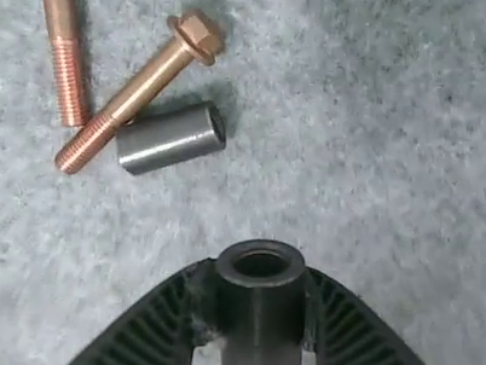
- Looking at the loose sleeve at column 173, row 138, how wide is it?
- 1.7cm
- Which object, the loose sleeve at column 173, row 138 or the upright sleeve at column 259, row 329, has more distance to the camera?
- the loose sleeve
